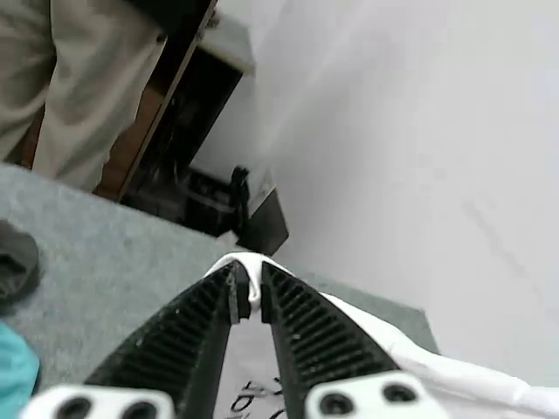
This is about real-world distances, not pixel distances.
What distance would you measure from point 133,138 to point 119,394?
43.82 inches

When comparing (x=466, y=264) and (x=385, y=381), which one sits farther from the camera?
(x=466, y=264)

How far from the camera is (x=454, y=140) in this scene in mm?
850

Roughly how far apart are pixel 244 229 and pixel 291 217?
28.7 cm

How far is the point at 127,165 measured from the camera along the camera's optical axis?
1161 mm

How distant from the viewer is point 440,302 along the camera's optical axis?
32.09 inches

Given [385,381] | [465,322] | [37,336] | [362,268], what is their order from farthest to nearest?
[362,268] → [465,322] → [37,336] → [385,381]

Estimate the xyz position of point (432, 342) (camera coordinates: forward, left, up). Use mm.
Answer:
(785, -321, -272)

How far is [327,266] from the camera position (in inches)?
43.66

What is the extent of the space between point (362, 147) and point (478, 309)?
0.51 metres

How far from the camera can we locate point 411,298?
87.1 centimetres

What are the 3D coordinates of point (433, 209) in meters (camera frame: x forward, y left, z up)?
(0.861, -0.355, -0.010)

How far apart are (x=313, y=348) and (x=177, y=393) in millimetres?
30

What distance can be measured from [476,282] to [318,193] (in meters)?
0.56

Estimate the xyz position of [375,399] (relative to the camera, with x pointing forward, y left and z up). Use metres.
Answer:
(0.072, -0.019, -0.035)

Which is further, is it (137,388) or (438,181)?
(438,181)

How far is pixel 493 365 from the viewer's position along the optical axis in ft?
2.34

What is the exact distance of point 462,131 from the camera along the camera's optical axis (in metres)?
0.84

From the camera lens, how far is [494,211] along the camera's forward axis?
0.75 meters

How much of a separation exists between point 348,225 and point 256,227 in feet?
1.56

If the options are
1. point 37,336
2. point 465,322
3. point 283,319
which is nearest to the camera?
point 283,319

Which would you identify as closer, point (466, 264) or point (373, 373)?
point (373, 373)

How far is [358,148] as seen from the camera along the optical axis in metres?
1.11
